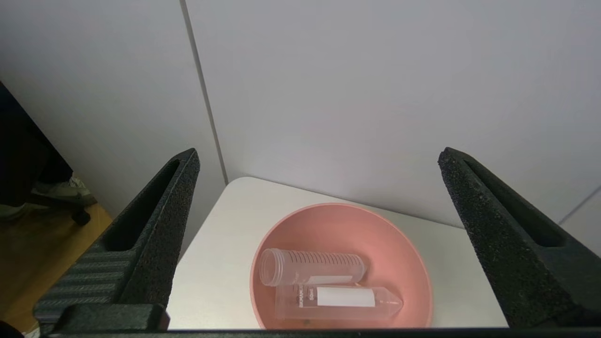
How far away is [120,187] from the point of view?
574mm

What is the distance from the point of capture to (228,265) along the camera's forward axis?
1.162 feet

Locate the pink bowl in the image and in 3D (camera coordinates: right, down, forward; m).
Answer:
[347, 230], at (0.052, 0.066, 0.314)

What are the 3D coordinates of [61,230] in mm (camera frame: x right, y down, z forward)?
(-937, 254, 1192)

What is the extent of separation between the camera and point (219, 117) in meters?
0.357

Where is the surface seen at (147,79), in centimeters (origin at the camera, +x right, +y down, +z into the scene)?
(-17.2, -10.0, 34.4)

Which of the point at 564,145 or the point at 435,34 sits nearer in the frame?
the point at 435,34

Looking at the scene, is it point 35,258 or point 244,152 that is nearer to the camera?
point 244,152

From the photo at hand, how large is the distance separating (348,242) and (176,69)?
0.851 ft

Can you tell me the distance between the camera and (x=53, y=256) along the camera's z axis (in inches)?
43.99

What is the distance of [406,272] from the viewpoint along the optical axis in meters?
0.273

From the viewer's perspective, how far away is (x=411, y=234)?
373mm

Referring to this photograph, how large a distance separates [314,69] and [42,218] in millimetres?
1463

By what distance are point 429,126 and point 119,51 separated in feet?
1.091

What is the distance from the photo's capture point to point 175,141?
1.362 feet

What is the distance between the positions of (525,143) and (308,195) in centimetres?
24.4

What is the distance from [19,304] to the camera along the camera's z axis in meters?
0.996
